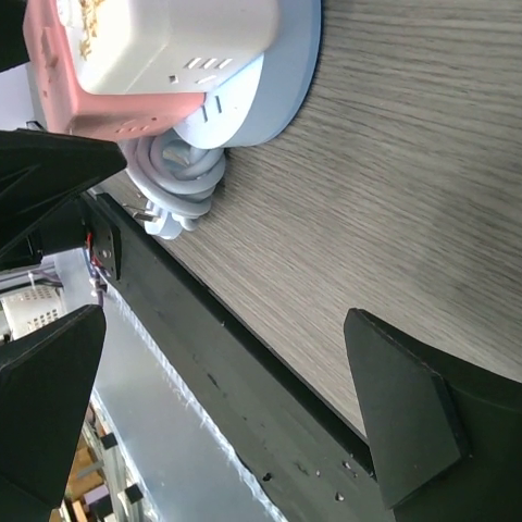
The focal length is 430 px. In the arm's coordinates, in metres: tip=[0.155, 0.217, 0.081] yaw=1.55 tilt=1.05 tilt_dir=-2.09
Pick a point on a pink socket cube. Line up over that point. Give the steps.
Pink socket cube: at (78, 113)
Going straight down, the gripper lands at: (359, 265)
Offset right in the picture: about -0.070 m
Offset up in the picture: about 0.061 m
Picture right, in the arm's axes = (cos(yaw), sin(yaw)) = (cos(1.55), sin(1.55)) = (0.021, 1.000)
Picture up, in the arm's axes = (-sin(yaw), cos(yaw)) = (-1.000, 0.021)
Move = offset right * picture right + offset up * picture up = -0.070 * (0.021, 1.000) + 0.061 * (-1.000, 0.021) = (-0.062, -0.069) m
Target = tip + move = (0.155, 0.217) + (-0.062, -0.069) = (0.093, 0.148) m
Distance to move = sqrt((-0.062)^2 + (-0.069)^2) = 0.093 m
Lined up already (within 0.02 m)? 0.093 >= 0.02, so no
